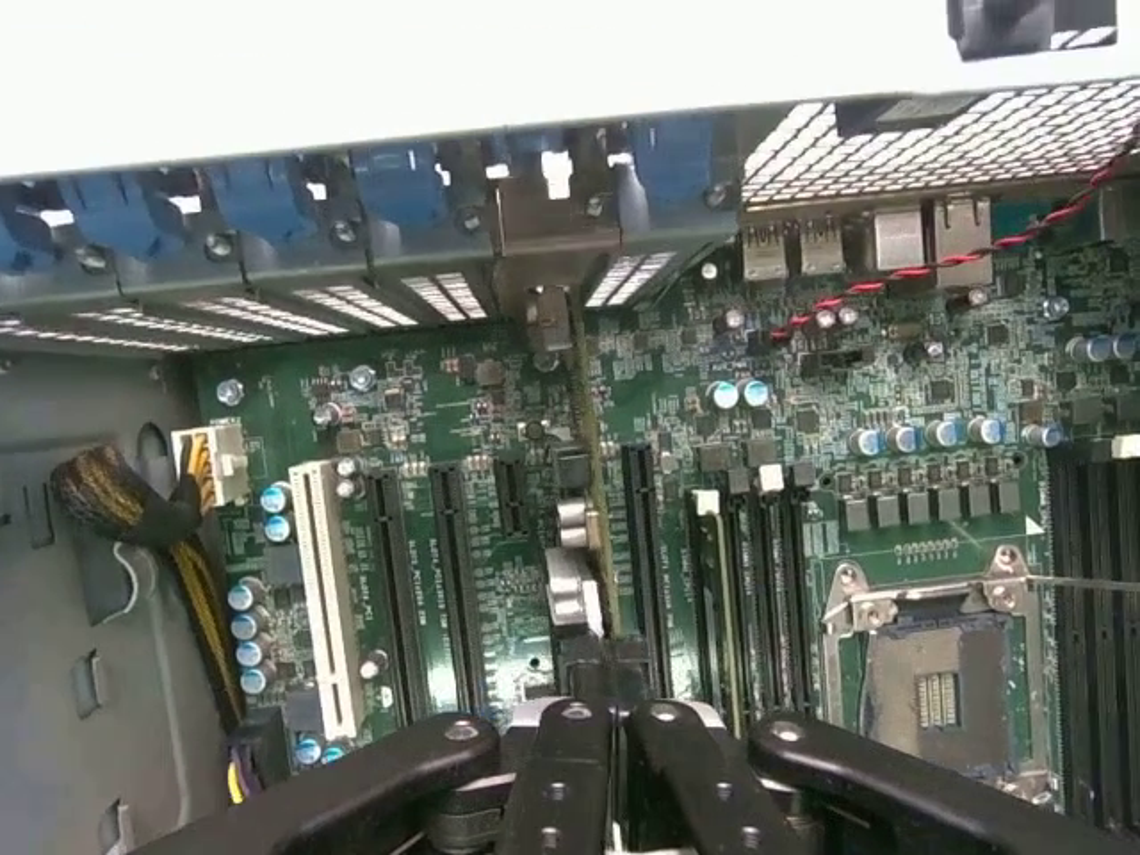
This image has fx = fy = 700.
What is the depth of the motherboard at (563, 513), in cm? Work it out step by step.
Physical size ~ 27.9 cm
Edge pixels: (218, 513), (1053, 513)
Size in pixels = 1053 - 218 = 835 px
Distance = focal length * physical size / size in pixels = 700 * 27.9 / 835 = 23.4 cm
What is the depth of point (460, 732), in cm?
9.8
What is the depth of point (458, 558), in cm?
22.6
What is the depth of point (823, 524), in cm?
23.3
